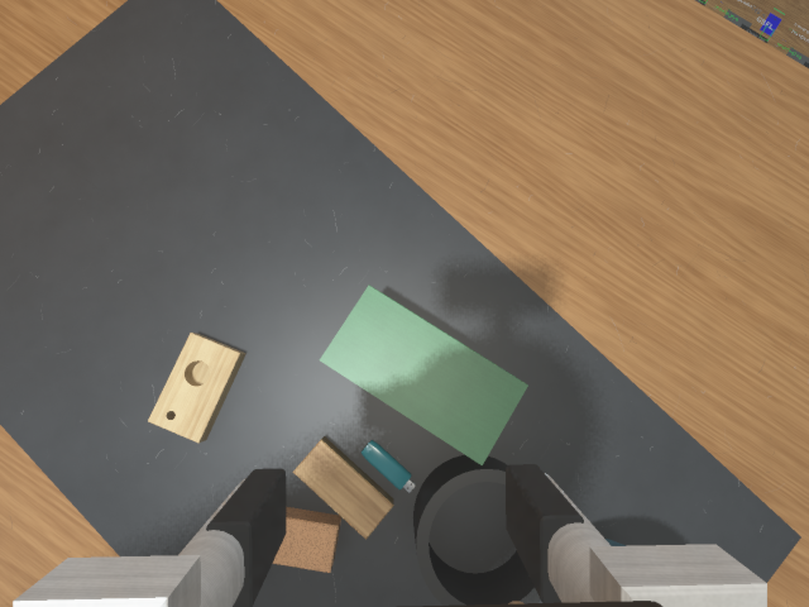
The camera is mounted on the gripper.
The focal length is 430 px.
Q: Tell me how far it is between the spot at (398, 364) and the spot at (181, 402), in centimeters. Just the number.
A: 17.0
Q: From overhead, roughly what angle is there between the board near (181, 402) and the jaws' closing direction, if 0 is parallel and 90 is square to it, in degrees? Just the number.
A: 67
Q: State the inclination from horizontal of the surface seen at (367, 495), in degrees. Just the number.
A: 1
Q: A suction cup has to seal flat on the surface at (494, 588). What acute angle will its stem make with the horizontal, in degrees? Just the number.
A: 0
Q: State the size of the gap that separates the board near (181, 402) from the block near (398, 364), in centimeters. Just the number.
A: 6.9
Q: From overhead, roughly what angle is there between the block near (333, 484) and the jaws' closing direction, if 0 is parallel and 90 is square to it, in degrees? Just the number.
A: 41
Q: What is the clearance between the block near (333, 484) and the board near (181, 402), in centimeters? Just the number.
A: 7.1
